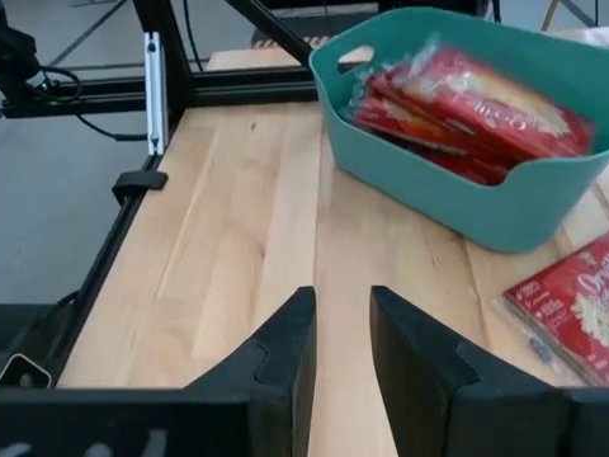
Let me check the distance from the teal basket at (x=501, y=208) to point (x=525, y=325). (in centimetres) 9.2 centimeters
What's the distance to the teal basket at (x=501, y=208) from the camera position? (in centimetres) 31.3 centimeters
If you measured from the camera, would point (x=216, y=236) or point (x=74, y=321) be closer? Point (x=74, y=321)
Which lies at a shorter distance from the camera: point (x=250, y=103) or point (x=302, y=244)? Point (x=302, y=244)
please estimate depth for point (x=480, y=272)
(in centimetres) 34.9 centimeters
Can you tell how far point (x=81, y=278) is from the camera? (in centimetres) 38.4 centimeters
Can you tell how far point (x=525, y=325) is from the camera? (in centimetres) 31.1 centimeters
